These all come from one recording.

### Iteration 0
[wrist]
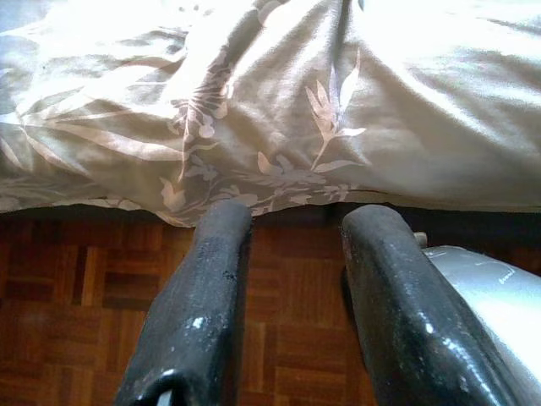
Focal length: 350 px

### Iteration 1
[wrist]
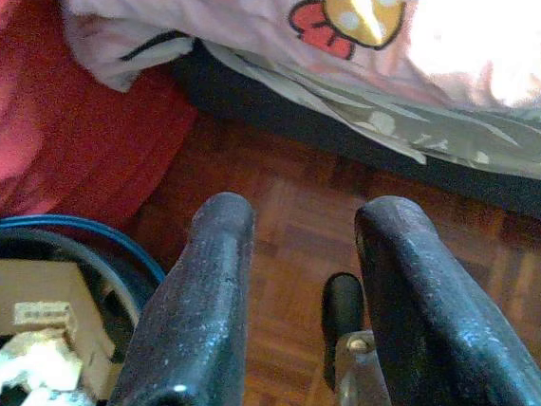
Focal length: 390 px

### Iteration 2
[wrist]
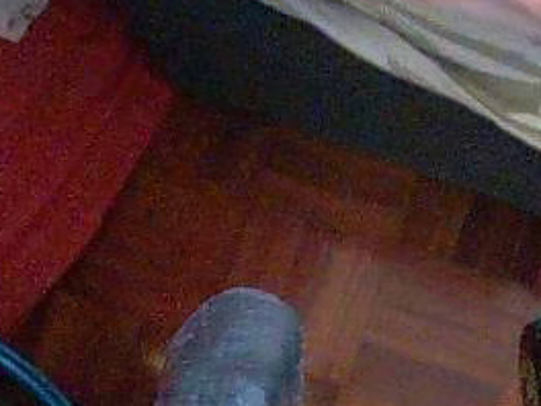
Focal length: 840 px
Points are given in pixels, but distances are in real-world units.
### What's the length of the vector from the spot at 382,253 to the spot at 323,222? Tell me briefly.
About 2.3 inches apart.

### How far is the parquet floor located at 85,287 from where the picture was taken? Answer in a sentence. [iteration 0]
That's 32.4 inches.

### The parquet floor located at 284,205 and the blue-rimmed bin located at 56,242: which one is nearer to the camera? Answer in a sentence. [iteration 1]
The blue-rimmed bin is in front.

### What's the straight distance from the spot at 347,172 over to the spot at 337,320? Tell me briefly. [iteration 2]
Straight line: 5.1 inches.

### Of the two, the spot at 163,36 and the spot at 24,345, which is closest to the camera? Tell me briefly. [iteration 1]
Going with the spot at 163,36.

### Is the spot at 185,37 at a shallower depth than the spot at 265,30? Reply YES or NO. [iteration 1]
NO.

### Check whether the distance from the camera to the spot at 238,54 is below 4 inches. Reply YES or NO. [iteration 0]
NO.

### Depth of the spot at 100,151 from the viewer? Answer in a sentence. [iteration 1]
Its depth is about 19.2 inches.

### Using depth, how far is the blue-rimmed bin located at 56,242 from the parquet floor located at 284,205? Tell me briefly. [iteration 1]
About 15.7 inches apart.

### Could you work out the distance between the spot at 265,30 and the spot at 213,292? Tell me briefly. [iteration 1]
Roughly 11.9 inches.

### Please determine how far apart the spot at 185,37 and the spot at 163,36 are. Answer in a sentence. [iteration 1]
It's about 1.0 inches.

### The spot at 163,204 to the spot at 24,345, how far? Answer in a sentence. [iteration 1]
That's roughly 12.4 inches.

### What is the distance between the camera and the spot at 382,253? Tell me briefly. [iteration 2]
Depth: 27.8 inches.

